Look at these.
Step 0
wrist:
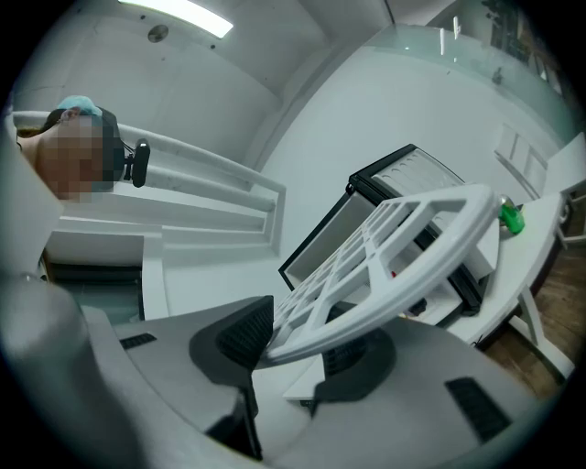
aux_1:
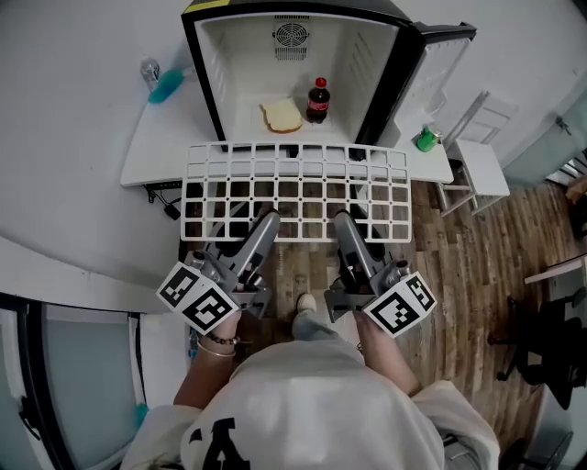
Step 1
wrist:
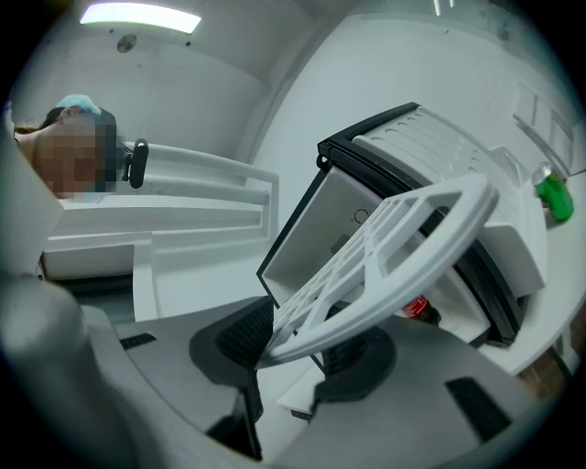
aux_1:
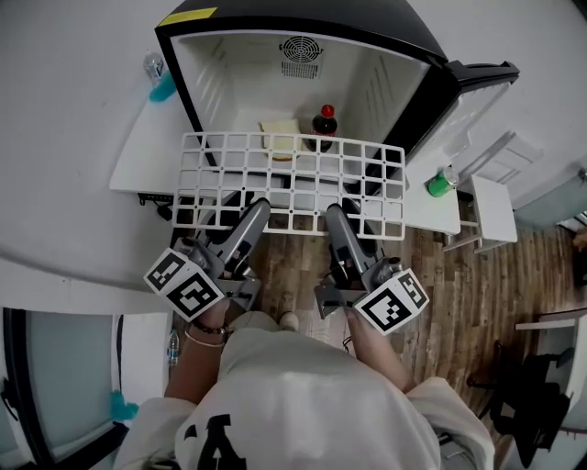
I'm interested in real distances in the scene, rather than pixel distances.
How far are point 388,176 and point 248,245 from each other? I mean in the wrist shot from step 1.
108.9 centimetres or so.

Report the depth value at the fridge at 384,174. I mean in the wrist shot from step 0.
Roughly 33.5 centimetres.

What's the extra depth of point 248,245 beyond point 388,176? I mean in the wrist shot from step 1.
by 94.4 centimetres

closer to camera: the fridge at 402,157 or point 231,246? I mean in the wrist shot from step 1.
That's the fridge at 402,157.

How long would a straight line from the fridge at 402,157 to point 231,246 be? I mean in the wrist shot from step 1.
Looks like 108.9 centimetres.

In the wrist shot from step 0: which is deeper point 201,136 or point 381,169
Point 201,136 is further away.

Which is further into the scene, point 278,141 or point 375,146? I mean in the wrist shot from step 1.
It would be point 278,141.

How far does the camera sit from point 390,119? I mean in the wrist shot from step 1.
Maybe 22.3 centimetres.

